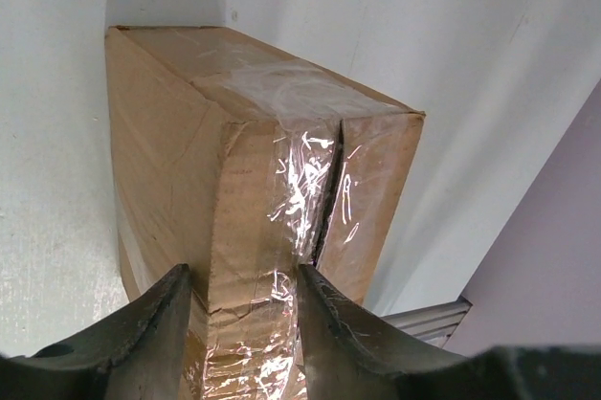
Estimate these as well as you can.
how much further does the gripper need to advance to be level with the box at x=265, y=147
8 mm forward.
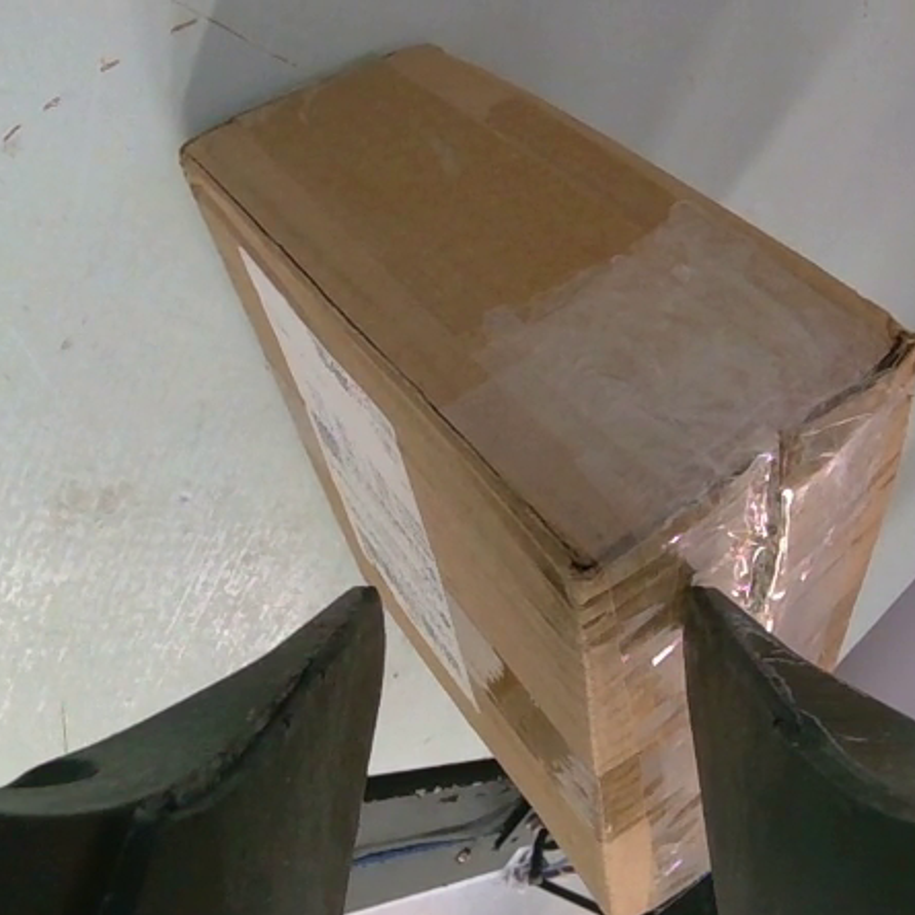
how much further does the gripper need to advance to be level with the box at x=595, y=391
24 mm forward.
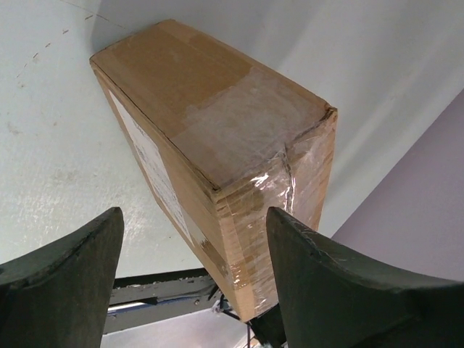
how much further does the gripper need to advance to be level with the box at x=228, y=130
41 mm forward.
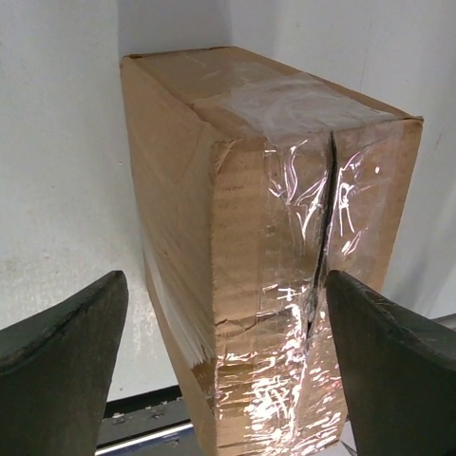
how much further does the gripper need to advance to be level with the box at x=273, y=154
14 mm forward.
